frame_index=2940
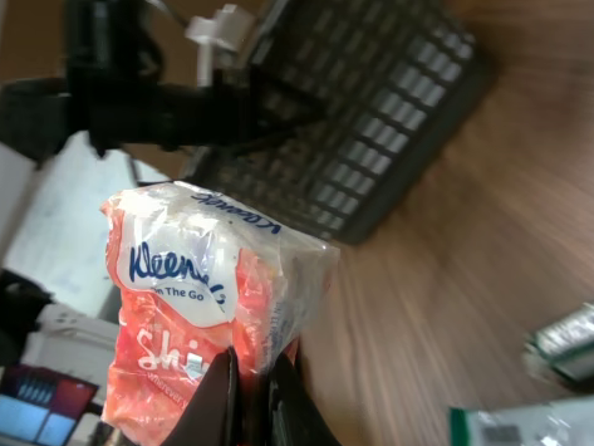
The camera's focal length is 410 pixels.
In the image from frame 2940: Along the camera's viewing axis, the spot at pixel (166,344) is 11 cm out.
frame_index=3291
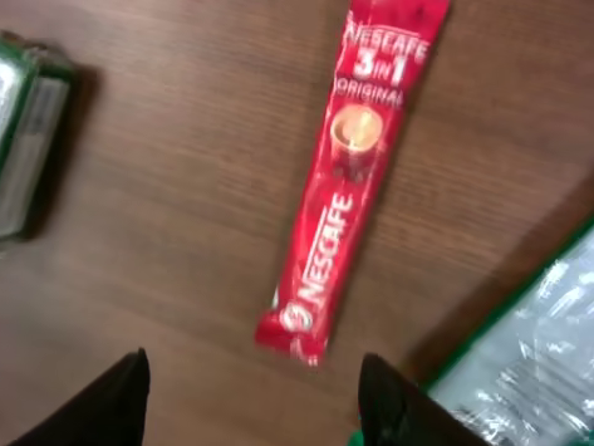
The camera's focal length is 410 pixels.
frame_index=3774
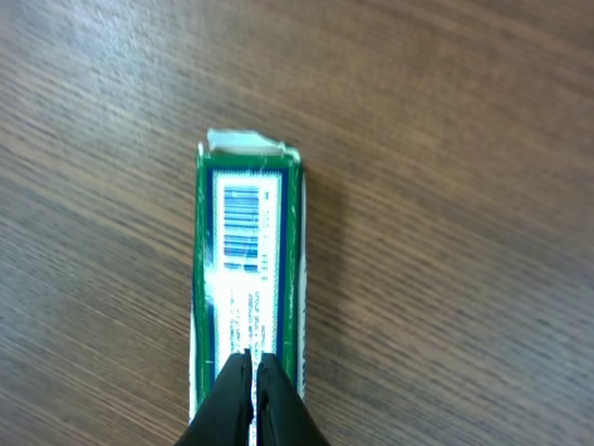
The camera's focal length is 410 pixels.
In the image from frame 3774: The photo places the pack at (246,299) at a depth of 11 cm.
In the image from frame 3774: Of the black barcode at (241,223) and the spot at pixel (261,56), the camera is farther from the spot at pixel (261,56).
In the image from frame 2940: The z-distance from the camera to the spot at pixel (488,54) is 57 cm.
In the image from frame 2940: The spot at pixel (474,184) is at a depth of 48 cm.
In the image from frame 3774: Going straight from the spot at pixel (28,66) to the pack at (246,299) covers 11 cm.
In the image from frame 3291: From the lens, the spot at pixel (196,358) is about 21 cm away.
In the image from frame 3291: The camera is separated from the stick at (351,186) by 16 cm.
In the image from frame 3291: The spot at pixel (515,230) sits 17 cm from the camera.
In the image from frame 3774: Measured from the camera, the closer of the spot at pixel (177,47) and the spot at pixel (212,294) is the spot at pixel (212,294).
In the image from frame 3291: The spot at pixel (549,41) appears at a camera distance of 15 cm.
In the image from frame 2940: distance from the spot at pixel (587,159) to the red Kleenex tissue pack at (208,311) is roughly 39 cm
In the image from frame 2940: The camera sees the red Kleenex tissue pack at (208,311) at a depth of 10 cm.
